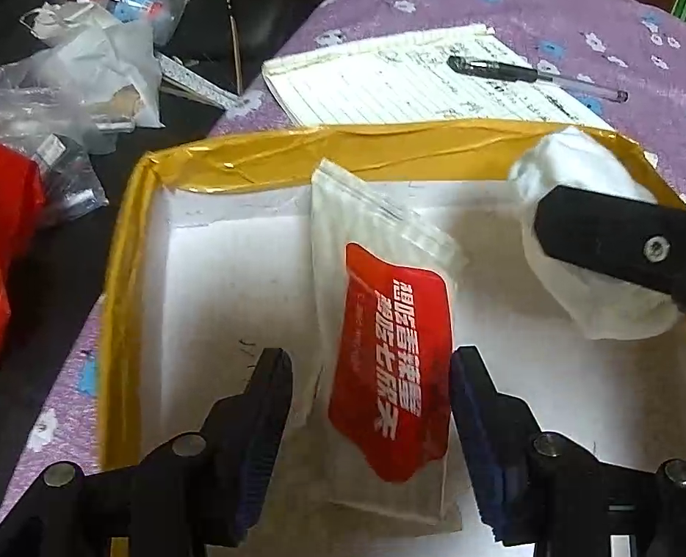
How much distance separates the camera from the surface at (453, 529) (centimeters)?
I'd estimate 13 centimeters.
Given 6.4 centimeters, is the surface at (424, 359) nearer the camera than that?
No
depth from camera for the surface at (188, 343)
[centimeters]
The depth is 16 centimeters.
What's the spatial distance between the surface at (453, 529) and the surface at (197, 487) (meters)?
Around 0.09 meters, point to point.
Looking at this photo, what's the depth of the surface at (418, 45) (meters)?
The surface at (418, 45) sits about 0.27 meters away.
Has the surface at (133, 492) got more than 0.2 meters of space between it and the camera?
No
